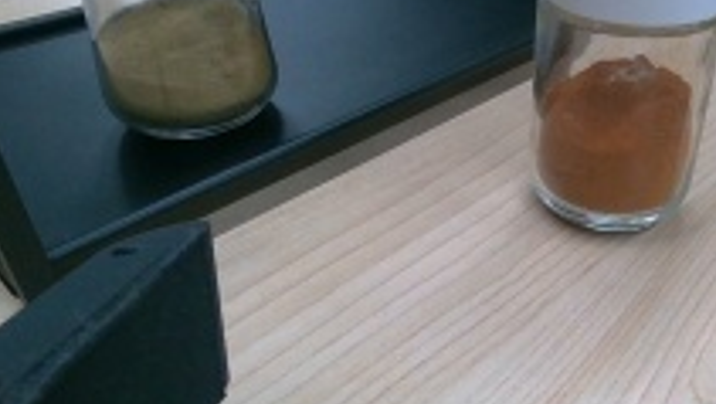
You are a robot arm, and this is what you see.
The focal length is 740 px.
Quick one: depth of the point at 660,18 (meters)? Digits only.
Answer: 0.211
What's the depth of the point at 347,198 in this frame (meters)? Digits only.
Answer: 0.291
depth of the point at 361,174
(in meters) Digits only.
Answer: 0.305
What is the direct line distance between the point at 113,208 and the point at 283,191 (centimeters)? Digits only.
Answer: 6.1
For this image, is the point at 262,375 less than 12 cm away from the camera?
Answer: no
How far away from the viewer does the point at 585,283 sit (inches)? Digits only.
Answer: 9.4
